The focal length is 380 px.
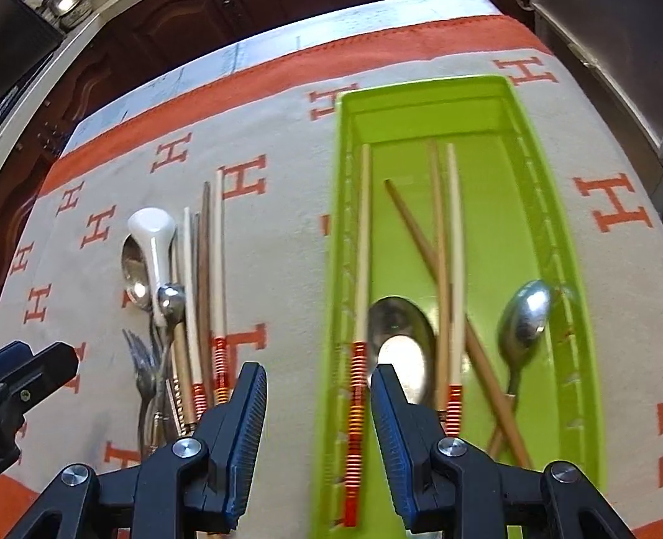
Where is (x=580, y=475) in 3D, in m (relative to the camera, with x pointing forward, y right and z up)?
(0.063, 0.057, -0.045)

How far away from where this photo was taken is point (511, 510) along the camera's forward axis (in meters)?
0.064

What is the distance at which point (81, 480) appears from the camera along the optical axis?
5.9cm

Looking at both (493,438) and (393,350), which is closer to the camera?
(493,438)

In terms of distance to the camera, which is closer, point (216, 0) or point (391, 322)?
point (391, 322)

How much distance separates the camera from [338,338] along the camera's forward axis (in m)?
0.173

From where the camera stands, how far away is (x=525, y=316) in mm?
172

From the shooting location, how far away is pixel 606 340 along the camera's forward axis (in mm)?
164

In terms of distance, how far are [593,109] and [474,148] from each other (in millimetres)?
127

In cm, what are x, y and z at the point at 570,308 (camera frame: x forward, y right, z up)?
(15.1, 11.1, -1.7)

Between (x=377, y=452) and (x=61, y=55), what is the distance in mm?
933

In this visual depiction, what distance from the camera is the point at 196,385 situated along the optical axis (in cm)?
21.1

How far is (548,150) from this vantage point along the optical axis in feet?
0.754

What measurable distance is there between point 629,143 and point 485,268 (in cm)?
63.2

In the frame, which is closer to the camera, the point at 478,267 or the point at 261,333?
the point at 478,267

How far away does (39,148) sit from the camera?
0.557 meters

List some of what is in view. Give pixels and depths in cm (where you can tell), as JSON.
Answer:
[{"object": "grey cabinet", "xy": [629, 23]}, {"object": "green tray", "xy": [574, 327], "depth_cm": 14.5}]

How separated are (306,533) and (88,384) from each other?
209mm
